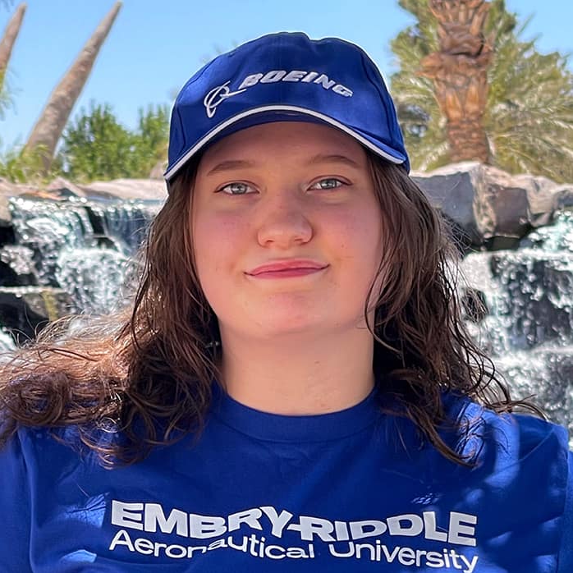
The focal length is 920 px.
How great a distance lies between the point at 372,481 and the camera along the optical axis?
162 cm

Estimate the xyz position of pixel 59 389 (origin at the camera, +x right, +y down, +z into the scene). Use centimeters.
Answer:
(-42, 19, 172)

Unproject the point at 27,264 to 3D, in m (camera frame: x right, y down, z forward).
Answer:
(-2.55, -0.21, 9.05)

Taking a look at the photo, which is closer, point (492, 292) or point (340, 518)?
point (340, 518)

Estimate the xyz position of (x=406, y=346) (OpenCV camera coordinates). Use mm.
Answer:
(258, 129, 1970)

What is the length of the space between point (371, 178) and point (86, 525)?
2.60 feet

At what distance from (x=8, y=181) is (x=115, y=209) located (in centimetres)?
360

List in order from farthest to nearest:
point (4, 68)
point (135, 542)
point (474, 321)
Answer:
point (4, 68)
point (474, 321)
point (135, 542)

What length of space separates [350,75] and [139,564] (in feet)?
3.08

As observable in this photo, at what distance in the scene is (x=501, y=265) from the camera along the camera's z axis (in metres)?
9.54

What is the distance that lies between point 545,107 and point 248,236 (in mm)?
18878

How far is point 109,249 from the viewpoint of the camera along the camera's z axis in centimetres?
969

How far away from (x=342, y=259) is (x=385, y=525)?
46cm

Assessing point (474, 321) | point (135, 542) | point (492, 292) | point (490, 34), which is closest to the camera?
point (135, 542)

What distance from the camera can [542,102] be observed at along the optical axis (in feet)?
63.9

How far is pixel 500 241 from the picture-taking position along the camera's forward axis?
10648mm

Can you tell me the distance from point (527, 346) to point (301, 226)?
7850 millimetres

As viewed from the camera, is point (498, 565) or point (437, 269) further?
point (437, 269)

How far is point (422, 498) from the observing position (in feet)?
5.27

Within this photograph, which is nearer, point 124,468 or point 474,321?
point 124,468

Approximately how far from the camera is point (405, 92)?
20453 millimetres

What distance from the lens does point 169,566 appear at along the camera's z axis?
1.52m

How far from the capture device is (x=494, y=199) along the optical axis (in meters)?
10.6
